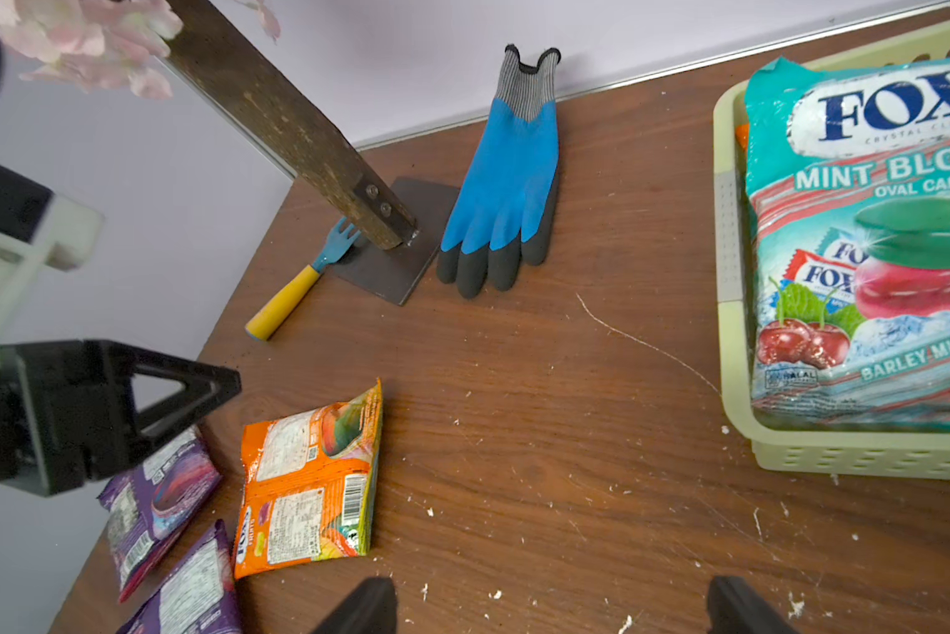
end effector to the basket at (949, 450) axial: 7.7 cm
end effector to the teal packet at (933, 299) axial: 10.7 cm
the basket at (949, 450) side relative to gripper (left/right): Right
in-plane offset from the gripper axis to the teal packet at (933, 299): 16.6 cm right, 3.2 cm up
